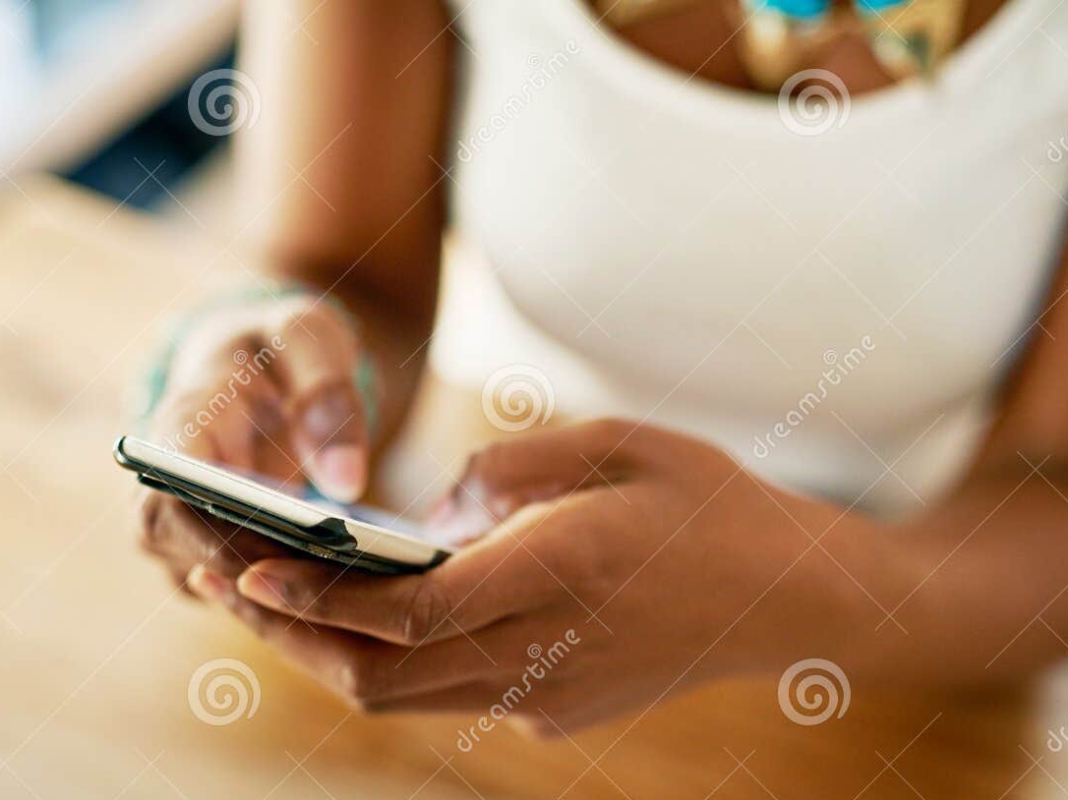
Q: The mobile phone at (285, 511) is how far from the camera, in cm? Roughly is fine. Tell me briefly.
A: About 56 centimeters.
